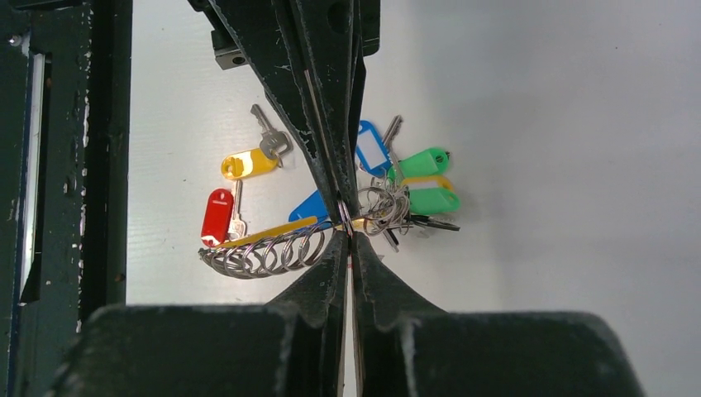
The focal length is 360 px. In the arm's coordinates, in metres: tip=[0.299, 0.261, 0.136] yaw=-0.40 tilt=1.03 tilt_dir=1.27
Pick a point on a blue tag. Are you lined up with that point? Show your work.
Blue tag: pixel (371, 150)
Where the gripper would land, going straight down: (376, 242)
Offset right in the image ≈ -0.003 m
Offset up in the image ≈ 0.071 m
Image right, in the arm's axes = (cos(yaw), sin(yaw)) = (cos(-0.40), sin(-0.40)) = (0.921, -0.389)
Image up, in the arm's axes = (-sin(yaw), cos(yaw)) = (0.389, 0.921)
Move = offset right * image right + offset up * image up = -0.003 * (0.921, -0.389) + 0.071 * (0.389, 0.921) = (0.025, 0.067) m
New position = tip + move = (0.299, 0.261) + (0.025, 0.067) = (0.324, 0.328) m
Distance to move = sqrt(0.025^2 + 0.067^2) = 0.072 m
Lined up (within 0.02 m)? 0.072 >= 0.02, so no
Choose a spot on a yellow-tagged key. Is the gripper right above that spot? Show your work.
Yellow-tagged key: pixel (244, 165)
Where the gripper would land, going straight down: (376, 242)
Offset right in the image ≈ -0.108 m
Offset up in the image ≈ 0.064 m
Image right, in the arm's axes = (cos(yaw), sin(yaw)) = (cos(-0.40), sin(-0.40)) = (0.921, -0.389)
Image up, in the arm's axes = (-sin(yaw), cos(yaw)) = (0.389, 0.921)
Move = offset right * image right + offset up * image up = -0.108 * (0.921, -0.389) + 0.064 * (0.389, 0.921) = (-0.075, 0.101) m
New position = tip + move = (0.299, 0.261) + (-0.075, 0.101) = (0.224, 0.362) m
Distance to move = sqrt((-0.075)^2 + 0.101^2) = 0.126 m
Lined up (within 0.02 m)? 0.126 >= 0.02, so no
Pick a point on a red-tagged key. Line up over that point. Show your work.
Red-tagged key: pixel (220, 203)
Where the gripper would land, going straight down: (376, 242)
Offset right in the image ≈ -0.128 m
Offset up in the image ≈ 0.031 m
Image right, in the arm's axes = (cos(yaw), sin(yaw)) = (cos(-0.40), sin(-0.40)) = (0.921, -0.389)
Image up, in the arm's axes = (-sin(yaw), cos(yaw)) = (0.389, 0.921)
Move = offset right * image right + offset up * image up = -0.128 * (0.921, -0.389) + 0.031 * (0.389, 0.921) = (-0.106, 0.078) m
New position = tip + move = (0.299, 0.261) + (-0.106, 0.078) = (0.193, 0.339) m
Distance to move = sqrt((-0.106)^2 + 0.078^2) = 0.132 m
Already lined up (within 0.02 m)? 0.132 >= 0.02, so no
